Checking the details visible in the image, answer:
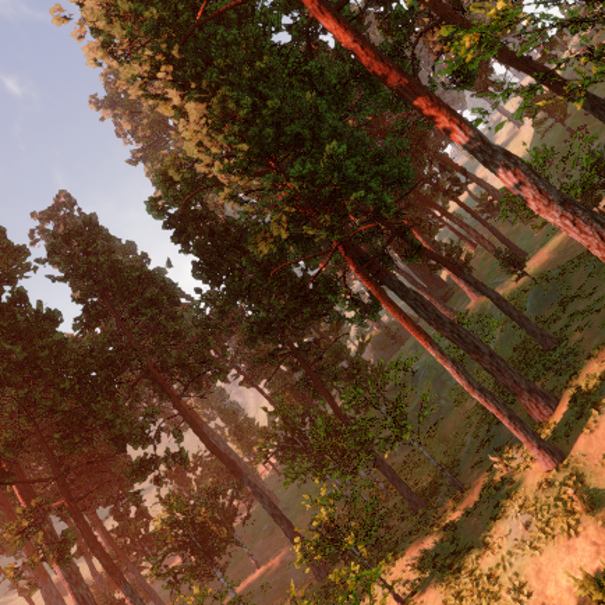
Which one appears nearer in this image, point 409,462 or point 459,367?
point 459,367

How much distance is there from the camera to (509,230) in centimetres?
5599

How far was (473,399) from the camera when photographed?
3499 centimetres

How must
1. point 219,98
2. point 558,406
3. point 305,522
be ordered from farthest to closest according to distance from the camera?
point 305,522, point 558,406, point 219,98

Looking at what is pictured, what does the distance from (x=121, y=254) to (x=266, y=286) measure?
30836 millimetres

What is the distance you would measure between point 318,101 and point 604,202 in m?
30.7

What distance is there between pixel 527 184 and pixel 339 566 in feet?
78.8

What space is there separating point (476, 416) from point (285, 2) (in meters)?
28.1

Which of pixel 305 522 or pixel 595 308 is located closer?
pixel 595 308

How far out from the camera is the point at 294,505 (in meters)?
43.5

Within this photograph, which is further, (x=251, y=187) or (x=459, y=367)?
(x=251, y=187)

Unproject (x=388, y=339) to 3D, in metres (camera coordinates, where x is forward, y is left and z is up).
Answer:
(64.09, -11.67, -4.90)

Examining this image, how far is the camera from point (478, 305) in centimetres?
4109

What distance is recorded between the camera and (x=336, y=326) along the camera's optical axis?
5388cm

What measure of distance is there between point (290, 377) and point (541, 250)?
107ft

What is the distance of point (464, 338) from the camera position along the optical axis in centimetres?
2102

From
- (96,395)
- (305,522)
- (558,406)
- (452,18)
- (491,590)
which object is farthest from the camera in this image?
(305,522)

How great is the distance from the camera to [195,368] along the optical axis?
113ft

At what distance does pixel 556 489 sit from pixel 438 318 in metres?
7.72

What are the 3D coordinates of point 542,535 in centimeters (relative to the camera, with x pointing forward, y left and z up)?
(1558, -761, -740)

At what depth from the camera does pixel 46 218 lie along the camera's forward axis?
49942 millimetres

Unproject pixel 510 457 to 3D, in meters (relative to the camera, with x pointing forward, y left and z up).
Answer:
(21.25, -9.14, -6.80)

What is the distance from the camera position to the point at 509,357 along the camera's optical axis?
32.8 m
